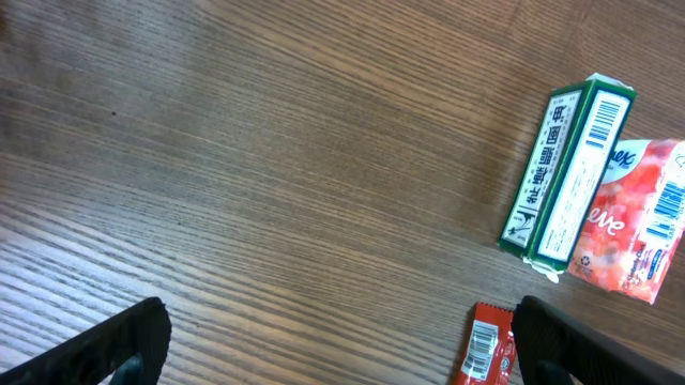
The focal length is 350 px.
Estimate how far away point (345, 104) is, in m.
0.188
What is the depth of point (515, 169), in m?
0.201
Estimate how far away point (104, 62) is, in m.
0.175
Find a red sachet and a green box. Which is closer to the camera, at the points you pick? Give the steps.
Red sachet: pixel (490, 352), depth ≈ 20.3 cm
Green box: pixel (589, 106), depth ≈ 16.5 cm
Depths: 16.5 < 20.3
Answer: green box
